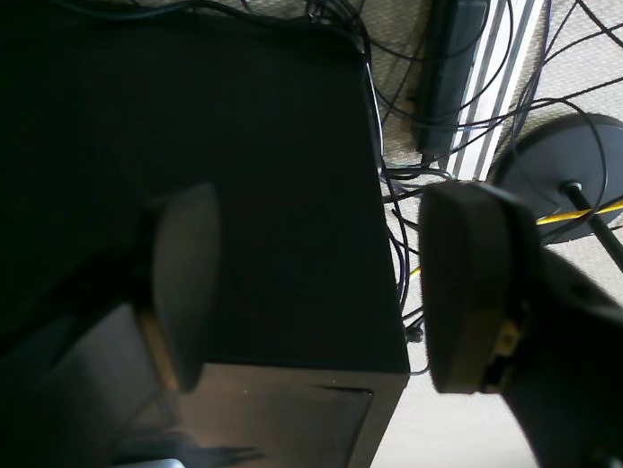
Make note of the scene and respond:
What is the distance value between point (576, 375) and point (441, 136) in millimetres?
598

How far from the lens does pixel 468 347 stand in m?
0.085

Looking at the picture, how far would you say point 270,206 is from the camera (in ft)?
1.018

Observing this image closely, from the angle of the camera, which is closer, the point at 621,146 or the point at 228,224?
the point at 228,224

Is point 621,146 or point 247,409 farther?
point 621,146

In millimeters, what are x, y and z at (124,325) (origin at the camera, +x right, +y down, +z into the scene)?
(-32, 16, 85)

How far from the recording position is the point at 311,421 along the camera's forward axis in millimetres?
258

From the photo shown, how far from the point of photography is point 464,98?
60.2 cm

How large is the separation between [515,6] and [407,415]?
927mm

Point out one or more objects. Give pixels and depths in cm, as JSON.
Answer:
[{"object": "black box", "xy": [62, 141], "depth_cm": 34.4}]

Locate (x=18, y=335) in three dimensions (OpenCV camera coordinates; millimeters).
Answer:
(-41, 14, 71)

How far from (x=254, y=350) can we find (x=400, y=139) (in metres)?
0.503

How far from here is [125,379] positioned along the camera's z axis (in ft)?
0.287

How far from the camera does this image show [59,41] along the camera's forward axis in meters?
0.460

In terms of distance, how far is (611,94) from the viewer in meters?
0.635

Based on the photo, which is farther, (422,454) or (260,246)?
(422,454)

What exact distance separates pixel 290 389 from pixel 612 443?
0.186 meters

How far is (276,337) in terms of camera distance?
23.6cm
